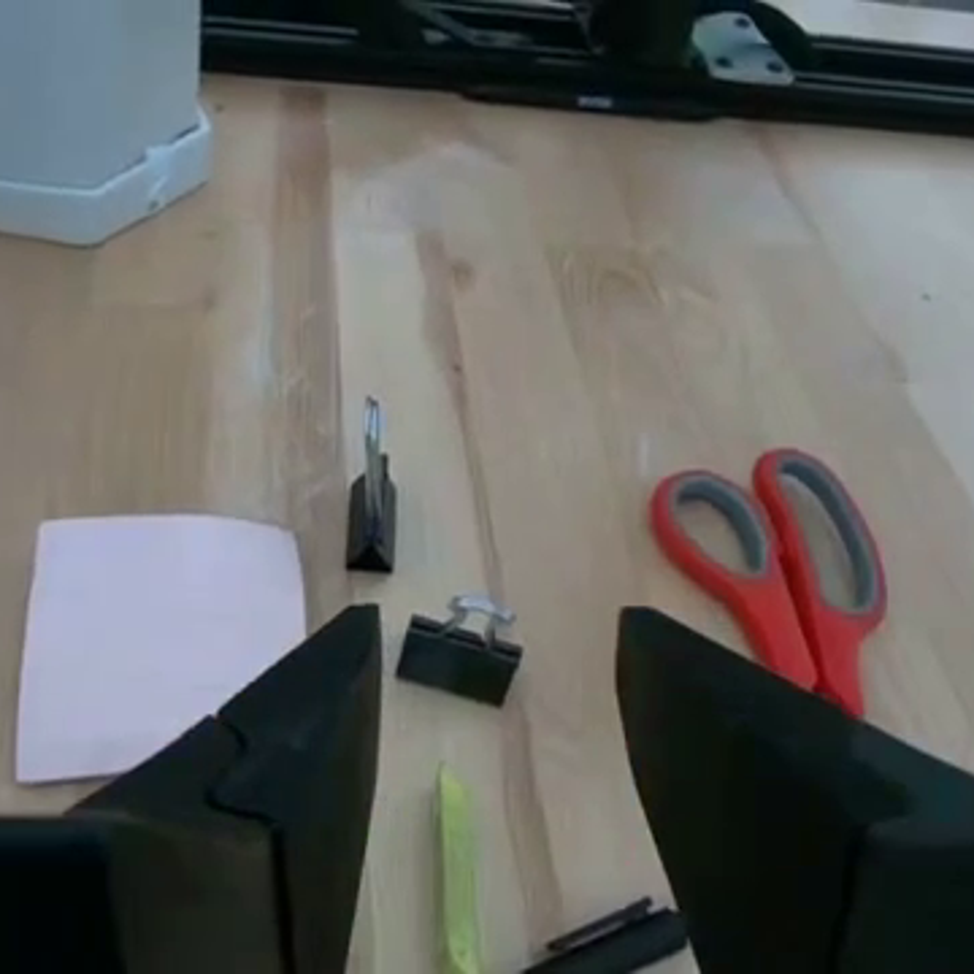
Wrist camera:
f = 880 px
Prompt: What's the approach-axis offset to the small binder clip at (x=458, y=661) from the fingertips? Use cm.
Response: About 11.5 cm, forward only.

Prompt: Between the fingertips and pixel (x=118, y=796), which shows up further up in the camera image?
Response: The fingertips are further up in the camera image.

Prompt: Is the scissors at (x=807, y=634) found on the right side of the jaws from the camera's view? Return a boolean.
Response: true

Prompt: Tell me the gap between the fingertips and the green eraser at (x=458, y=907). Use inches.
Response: My estimate: 5.2 in.

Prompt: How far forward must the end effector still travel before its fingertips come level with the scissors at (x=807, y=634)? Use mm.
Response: 144 mm.

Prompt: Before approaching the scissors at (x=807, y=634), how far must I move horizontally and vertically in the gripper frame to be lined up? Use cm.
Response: To center the scissors at (x=807, y=634) on the tool axis, the gripper moves 11.3 cm right and 8.2 cm down.

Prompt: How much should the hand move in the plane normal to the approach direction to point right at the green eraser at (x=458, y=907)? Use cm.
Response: Move the gripper 0.1 cm right and 11.3 cm down.

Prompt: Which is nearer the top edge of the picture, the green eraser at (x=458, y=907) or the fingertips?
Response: The fingertips are closer to the top edge than the green eraser at (x=458, y=907).

